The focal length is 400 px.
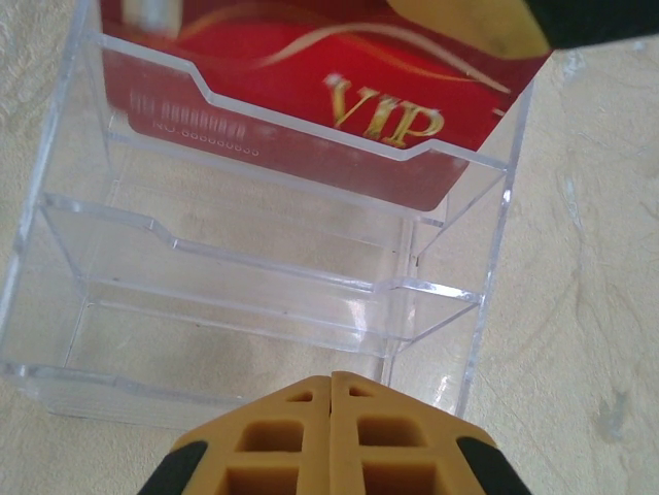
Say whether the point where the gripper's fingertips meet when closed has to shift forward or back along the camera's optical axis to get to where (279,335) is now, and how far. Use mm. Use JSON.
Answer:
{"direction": "forward", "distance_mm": 41}

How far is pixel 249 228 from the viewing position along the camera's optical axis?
0.14 metres

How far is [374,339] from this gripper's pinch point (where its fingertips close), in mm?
51

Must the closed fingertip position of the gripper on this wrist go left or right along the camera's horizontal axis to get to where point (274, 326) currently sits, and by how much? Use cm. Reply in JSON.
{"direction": "left", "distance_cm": 1.8}

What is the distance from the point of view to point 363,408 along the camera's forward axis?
7.3cm

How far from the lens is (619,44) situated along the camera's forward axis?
0.664ft

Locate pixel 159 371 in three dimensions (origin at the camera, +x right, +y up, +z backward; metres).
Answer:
(-0.051, -0.039, -0.123)

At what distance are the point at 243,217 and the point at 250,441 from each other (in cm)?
8.3

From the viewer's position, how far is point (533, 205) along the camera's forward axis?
0.17m

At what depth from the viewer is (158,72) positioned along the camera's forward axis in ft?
0.30

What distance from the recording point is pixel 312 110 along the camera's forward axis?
9.6 centimetres

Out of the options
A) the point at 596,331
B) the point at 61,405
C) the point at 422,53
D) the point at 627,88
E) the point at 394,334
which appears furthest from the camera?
the point at 627,88

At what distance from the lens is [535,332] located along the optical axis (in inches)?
6.34

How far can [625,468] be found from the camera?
161mm

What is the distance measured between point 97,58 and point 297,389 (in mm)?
82

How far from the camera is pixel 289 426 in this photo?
0.07 m

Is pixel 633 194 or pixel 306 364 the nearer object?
pixel 306 364

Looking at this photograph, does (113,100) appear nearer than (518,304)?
Yes

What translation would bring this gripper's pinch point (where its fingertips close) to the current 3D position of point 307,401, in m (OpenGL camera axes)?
(-0.004, 0.004, 0.016)

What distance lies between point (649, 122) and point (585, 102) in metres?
0.04

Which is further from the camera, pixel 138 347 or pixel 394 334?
pixel 394 334

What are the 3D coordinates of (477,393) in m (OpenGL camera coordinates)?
(0.057, -0.056, -0.150)

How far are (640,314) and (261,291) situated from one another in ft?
0.55

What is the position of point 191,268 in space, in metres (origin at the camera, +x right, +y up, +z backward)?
(-0.044, -0.008, -0.131)

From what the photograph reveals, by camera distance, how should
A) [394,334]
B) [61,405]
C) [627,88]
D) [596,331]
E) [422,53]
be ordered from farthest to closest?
[627,88]
[596,331]
[394,334]
[61,405]
[422,53]

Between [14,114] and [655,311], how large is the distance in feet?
0.86

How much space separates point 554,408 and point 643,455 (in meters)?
0.05
